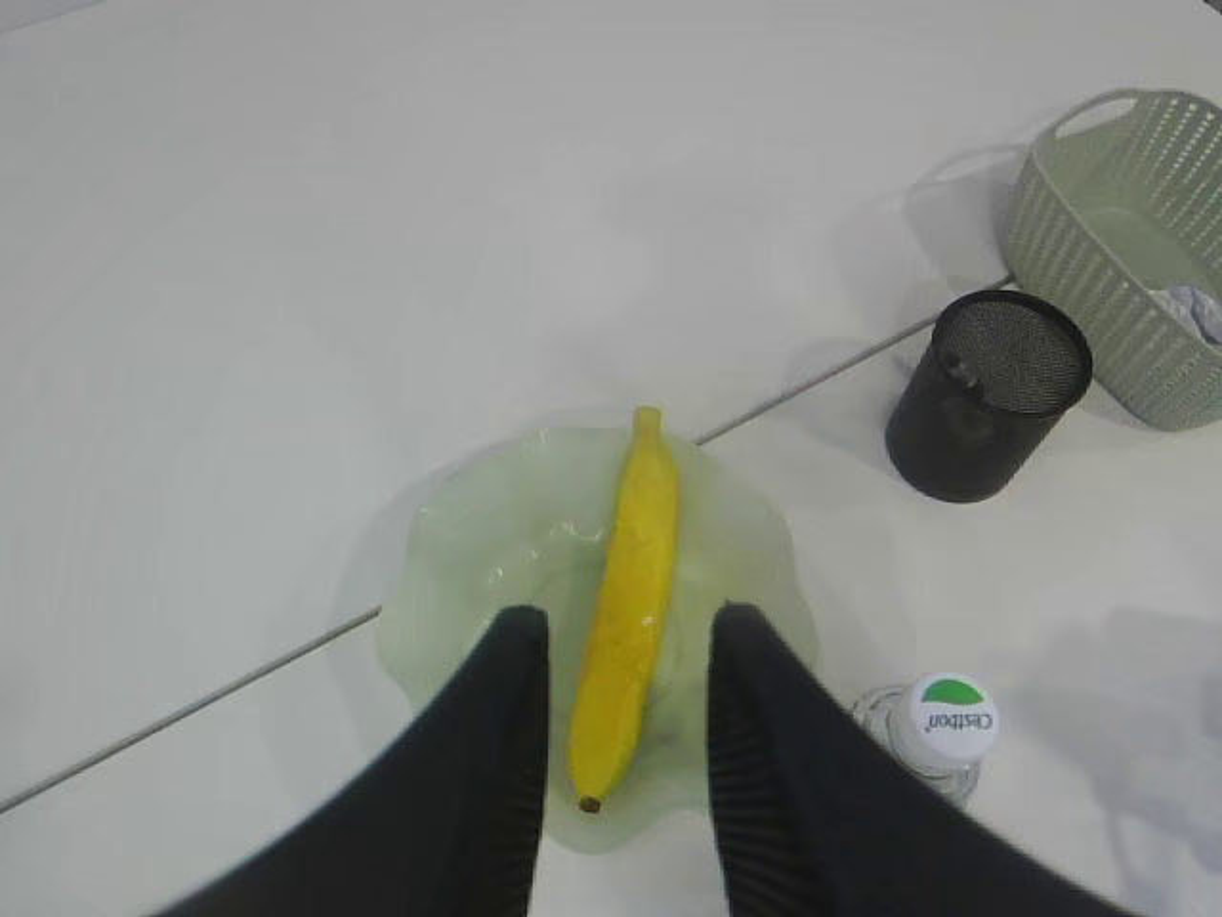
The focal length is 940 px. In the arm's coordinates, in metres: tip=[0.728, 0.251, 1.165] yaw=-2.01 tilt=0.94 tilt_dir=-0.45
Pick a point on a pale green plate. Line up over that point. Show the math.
Pale green plate: at (510, 533)
Going straight down, the gripper lands: below the picture
Gap right in the picture ≈ -0.057 m
Gap up in the picture ≈ 0.199 m
Picture right, in the arm's axes = (cos(yaw), sin(yaw)) = (cos(-2.01), sin(-2.01)) = (-0.425, -0.905)
Picture up, in the arm's axes = (-sin(yaw), cos(yaw)) = (0.905, -0.425)
Move = gap right × picture right + gap up × picture up = -0.057 × (-0.425, -0.905) + 0.199 × (0.905, -0.425) = (0.204, -0.033) m
New position = tip + move = (0.728, 0.251) + (0.204, -0.033) = (0.932, 0.218) m
Length of the move = √(0.204² + (-0.033)²) = 0.207 m
Already lined up (within 0.02 m)? 0.207 ≥ 0.02, so no
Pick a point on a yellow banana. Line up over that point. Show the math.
Yellow banana: at (634, 597)
Going straight down, the gripper lands: below the picture
Gap right in the picture ≈ 0.013 m
Gap up in the picture ≈ 0.155 m
Picture right, in the arm's axes = (cos(yaw), sin(yaw)) = (cos(-2.01), sin(-2.01)) = (-0.425, -0.905)
Picture up, in the arm's axes = (-sin(yaw), cos(yaw)) = (0.905, -0.425)
Move = gap right × picture right + gap up × picture up = 0.013 × (-0.425, -0.905) + 0.155 × (0.905, -0.425) = (0.135, -0.078) m
New position = tip + move = (0.728, 0.251) + (0.135, -0.078) = (0.863, 0.173) m
Length of the move = √(0.135² + (-0.078)²) = 0.156 m
Already lined up (within 0.02 m)? 0.156 ≥ 0.02, so no
